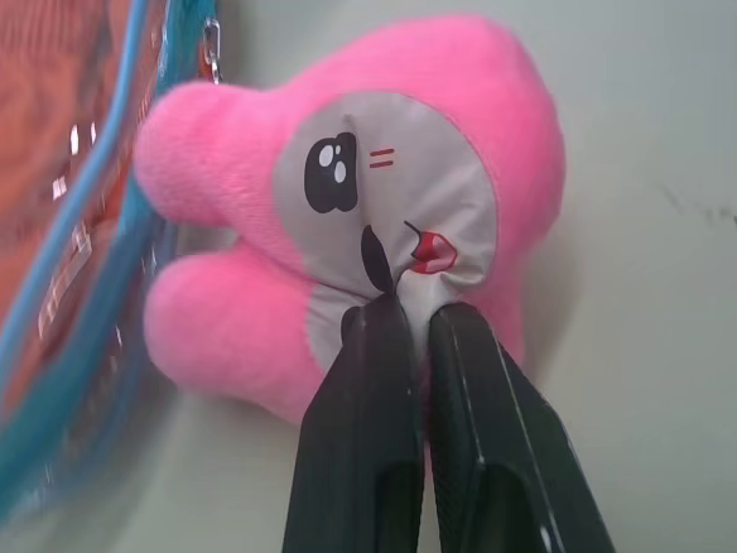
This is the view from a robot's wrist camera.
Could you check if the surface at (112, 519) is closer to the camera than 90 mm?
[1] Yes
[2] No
[2] No

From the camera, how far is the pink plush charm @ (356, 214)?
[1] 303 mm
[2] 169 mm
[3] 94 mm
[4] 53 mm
[3] 94 mm

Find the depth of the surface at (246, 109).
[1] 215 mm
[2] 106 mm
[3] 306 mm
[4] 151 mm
[2] 106 mm

